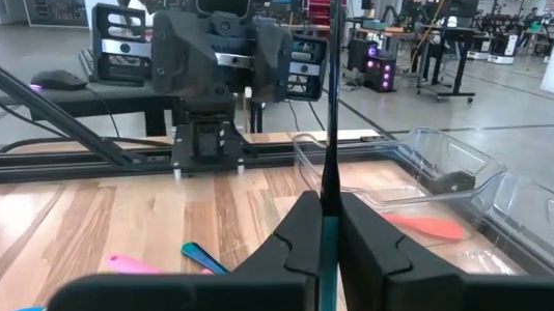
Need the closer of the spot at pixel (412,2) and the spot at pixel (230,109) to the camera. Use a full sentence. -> Comparing how far the spot at pixel (412,2) and the spot at pixel (230,109) are from the camera, the nearer is the spot at pixel (230,109).
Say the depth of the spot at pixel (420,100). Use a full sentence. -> Looking through the camera, the spot at pixel (420,100) is about 453cm away.
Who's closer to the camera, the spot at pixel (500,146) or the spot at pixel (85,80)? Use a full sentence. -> The spot at pixel (500,146) and the spot at pixel (85,80) differ in depth, and the closer of them is the spot at pixel (85,80).
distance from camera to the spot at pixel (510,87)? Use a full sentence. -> Relative to the camera, the spot at pixel (510,87) sits at a depth of 521cm.
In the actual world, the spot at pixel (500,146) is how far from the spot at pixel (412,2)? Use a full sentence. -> The 3D distance between the spot at pixel (500,146) and the spot at pixel (412,2) comes to 279cm.
